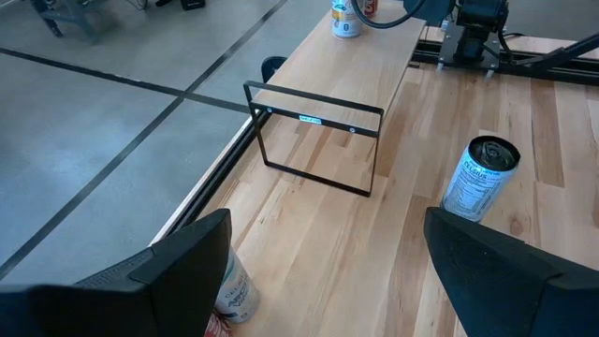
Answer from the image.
Compute the depth of the point at 93,203 in camera coordinates. (in cm) A rough figure will do. Say it as you would aloud.
=> One hundred sixty-five centimetres.
Along the viewing direction, how far away is the point at 68,72, in cm? A rough figure will do. Say it as you would aloud.
=> Two hundred fifty-nine centimetres.
What's the difference between how far the point at 533,54 is and how far the point at 402,295 is from the camera, in cm? A rough figure will do. Say it as you would aloud.
=> Twenty-seven centimetres.
please estimate depth for the point at 94,177
(in cm) A rough figure will do. Say it as you would aloud.
=> One hundred seventy-eight centimetres.
By what amount is the point at 415,47 deeper than the point at 325,300, in cm? A rough figure will do. Say it as you would aloud.
=> Ten centimetres.
The point at 68,72 and the point at 533,54: distance, in cm? A rough figure will do. Say it as you would aloud.
=> Three hundred twenty-four centimetres.
distance from the point at 402,295 to the point at 415,47, in cm? A rough figure will do. Say it as you would aloud.
=> Thirty-nine centimetres.
How long would a straight line from the point at 94,177 to the point at 93,203 be, in cm? A rough figure will do. Say it as you would aloud.
=> Twenty-one centimetres.
